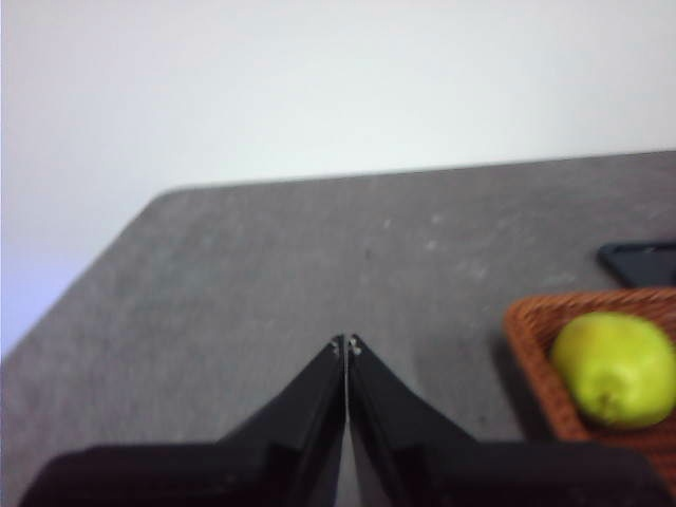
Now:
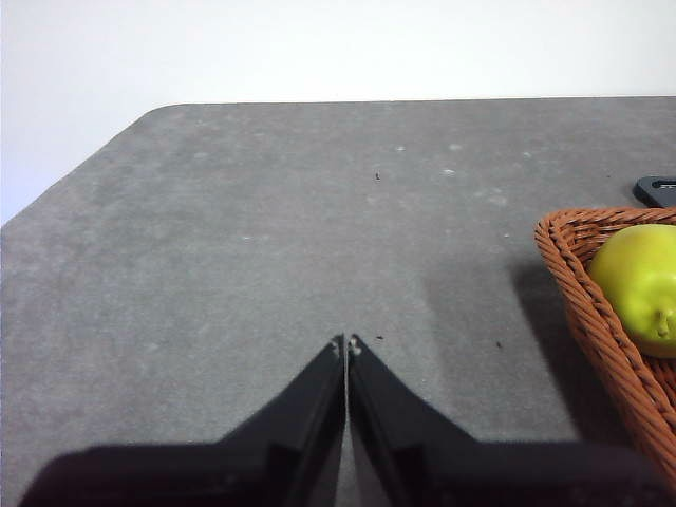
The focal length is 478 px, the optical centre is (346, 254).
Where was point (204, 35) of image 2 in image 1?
[204, 127]
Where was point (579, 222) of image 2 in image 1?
[541, 308]
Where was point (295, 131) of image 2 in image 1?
[291, 210]
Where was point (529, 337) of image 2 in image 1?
[507, 411]
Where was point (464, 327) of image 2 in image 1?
[450, 405]
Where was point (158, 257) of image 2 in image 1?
[177, 349]
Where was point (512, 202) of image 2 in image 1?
[490, 274]
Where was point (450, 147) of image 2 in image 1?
[432, 219]
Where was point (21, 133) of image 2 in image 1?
[36, 221]
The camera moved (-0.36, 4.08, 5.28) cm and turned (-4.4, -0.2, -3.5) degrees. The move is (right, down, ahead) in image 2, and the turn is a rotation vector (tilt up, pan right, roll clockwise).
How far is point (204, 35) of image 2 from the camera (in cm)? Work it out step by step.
Same point in image 1: (204, 127)
Lens distortion: small
Without the rotation = (204, 127) rotated by (4.4, 0.2, 3.5) degrees = (212, 78)
Parallax in y = 78 - 35 = 43 px
Pixels from centre = 78 - 254 = -176 px
Depth = (focal length * move down - pixels from centre * move ahead) / parallax = (478 * 4.08 - (-176) * 5.28) / 43 = (1950.24 - (-929.28)) / 43 = 2879.52 / 43 = 67.0 cm
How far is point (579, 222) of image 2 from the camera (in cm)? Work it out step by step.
Same point in image 1: (541, 308)
Lens distortion: small
Without the rotation = (541, 308) rotated by (4.4, 0.2, 3.5) degrees = (539, 283)
Parallax in y = 283 - 222 = 61 px
Pixels from centre = 283 - 254 = 29 px
Depth = (focal length * move down - pixels from centre * move ahead) / parallax = (478 * 4.08 - 29 * 5.28) / 61 = (1950.24 - 153.12) / 61 = 1797.12 / 61 = 29.5 cm
